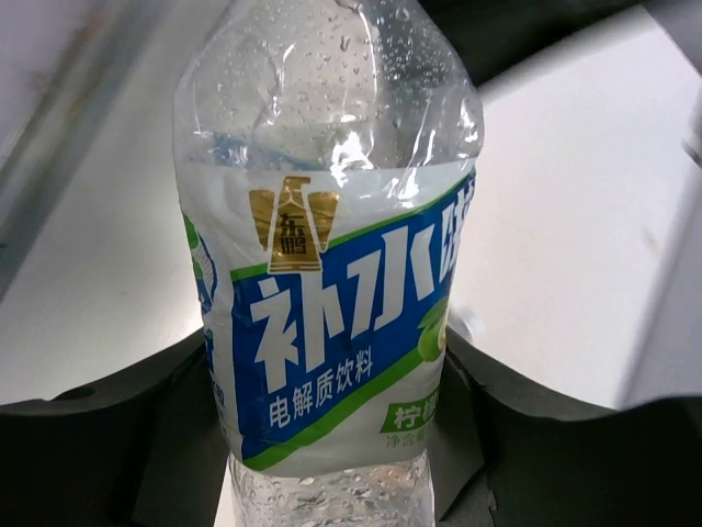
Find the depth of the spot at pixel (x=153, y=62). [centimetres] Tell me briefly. I'd say 32.9cm.
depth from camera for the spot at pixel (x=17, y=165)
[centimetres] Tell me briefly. Looks like 29.6cm.
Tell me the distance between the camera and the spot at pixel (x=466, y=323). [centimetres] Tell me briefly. I'd estimate 47.4cm.
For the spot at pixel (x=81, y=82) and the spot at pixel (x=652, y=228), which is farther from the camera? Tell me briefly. The spot at pixel (x=652, y=228).
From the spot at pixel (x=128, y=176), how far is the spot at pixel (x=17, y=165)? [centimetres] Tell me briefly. 7.0cm or so.
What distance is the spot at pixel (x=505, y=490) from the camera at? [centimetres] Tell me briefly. Looks like 6.7cm.
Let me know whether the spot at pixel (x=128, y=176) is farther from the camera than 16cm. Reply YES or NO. YES
